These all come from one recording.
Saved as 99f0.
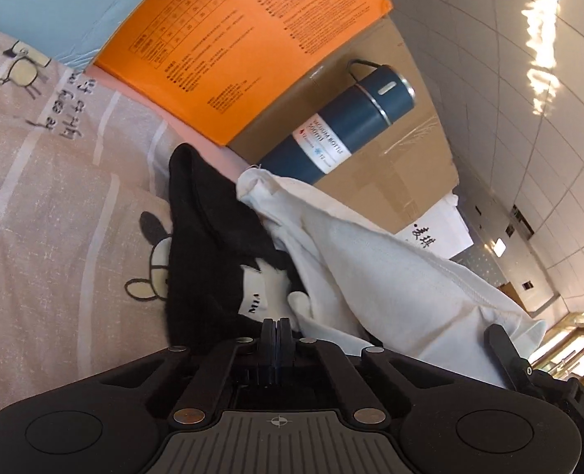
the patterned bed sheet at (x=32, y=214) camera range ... 3.4 inches.
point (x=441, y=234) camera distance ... 28.1 inches.
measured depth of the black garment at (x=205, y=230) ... 7.0 inches.
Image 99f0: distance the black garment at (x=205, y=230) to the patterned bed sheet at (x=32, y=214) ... 4.1 inches.
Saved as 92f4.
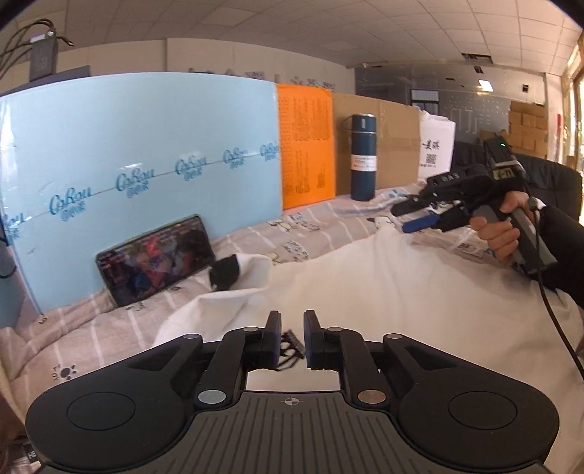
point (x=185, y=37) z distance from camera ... 115.3 inches.
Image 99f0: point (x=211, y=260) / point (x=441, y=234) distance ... 27.2 inches.
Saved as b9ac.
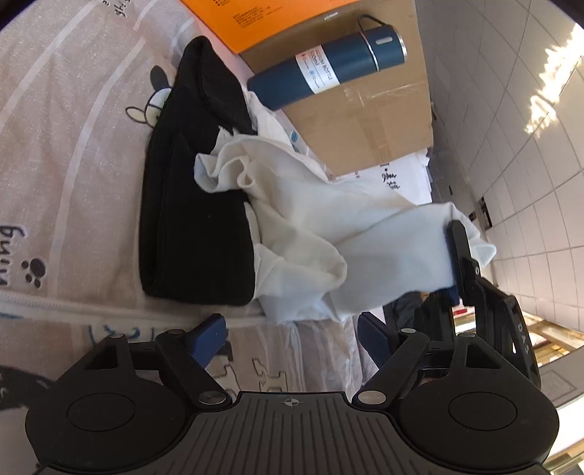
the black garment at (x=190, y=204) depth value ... 5.8 inches.
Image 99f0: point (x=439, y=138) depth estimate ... 18.9 inches.
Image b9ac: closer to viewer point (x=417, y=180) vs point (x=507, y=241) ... Point (x=417, y=180).
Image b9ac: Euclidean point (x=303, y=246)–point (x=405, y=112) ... 18.3 inches.
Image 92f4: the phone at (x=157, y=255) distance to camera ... 12.4 inches.
